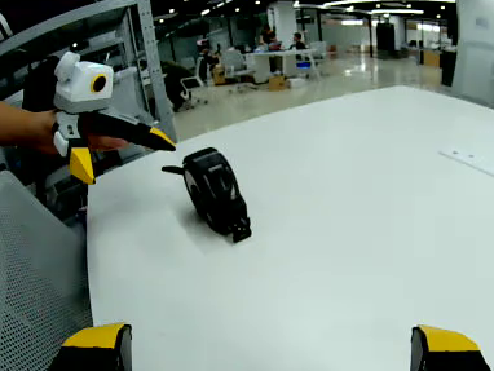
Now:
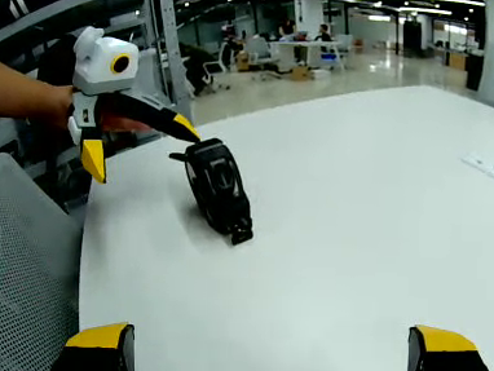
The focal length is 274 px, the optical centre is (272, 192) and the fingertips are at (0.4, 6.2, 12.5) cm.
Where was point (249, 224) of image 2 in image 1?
[248, 223]
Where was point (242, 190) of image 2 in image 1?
[238, 193]
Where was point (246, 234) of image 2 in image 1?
[246, 232]
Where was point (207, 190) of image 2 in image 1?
[207, 195]
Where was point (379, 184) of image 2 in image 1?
[364, 179]
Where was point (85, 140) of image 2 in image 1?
[74, 148]
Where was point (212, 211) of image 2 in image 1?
[212, 214]
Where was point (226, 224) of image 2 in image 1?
[227, 224]
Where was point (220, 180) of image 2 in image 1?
[219, 184]
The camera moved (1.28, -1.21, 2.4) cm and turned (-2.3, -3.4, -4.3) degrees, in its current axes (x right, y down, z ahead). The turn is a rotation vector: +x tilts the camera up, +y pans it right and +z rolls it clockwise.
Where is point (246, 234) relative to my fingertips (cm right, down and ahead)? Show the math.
Same point in image 1: (246, 232)
Lens distortion: small
Without the rotation = (246, 232) rotated by (2.3, 3.4, 4.3) degrees = (260, 219)
Parallax in y = 219 - 234 = -15 px
Pixels from centre = 219 - 192 = 27 px
Depth = (focal length * move down - pixels from centre * move ahead) / parallax = (274 * (-1.21) - 27 * 2.4) / (-15) = (-331.54 - 64.8) / (-15) = -396.34 / (-15) = 26.4 cm
Right of the camera = (x - centre x) * depth / focal length = (246 - 272) * 26.4 / 274 = -2.5 cm
Down from the camera = (y - centre y) * depth / focal length = (234 - 192) * 26.4 / 274 = 4.0 cm
From the fingertips = (right, down, depth) - fingertips = (-2.5, 4.0, 26.4) - (0.4, 6.2, 12.5) = (-2.9, -2.2, 13.9) cm
Between the fingers? no
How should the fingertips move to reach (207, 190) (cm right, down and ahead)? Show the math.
Same point in image 1: (207, 195)
Lens distortion: small
Without the rotation = (207, 195) rotated by (2.3, 3.4, 4.3) degrees = (224, 180)
Parallax in x = 224 - 207 = 17 px
Pixels from centre = 224 - 272 = -48 px
Depth = (focal length * move right - pixels from centre * move ahead) / parallax = (274 * 1.28 - (-48) * 2.4) / 17 = (350.72 - (-115.2)) / 17 = 465.92 / 17 = 27.4 cm
Right of the camera = (x - centre x) * depth / focal length = (207 - 272) * 27.4 / 274 = -6.5 cm
Down from the camera = (y - centre y) * depth / focal length = (190 - 192) * 27.4 / 274 = -0.2 cm
From the fingertips = (right, down, depth) - fingertips = (-6.5, -0.2, 27.4) - (0.4, 6.2, 12.5) = (-6.9, -6.4, 14.9) cm
Between the fingers? no
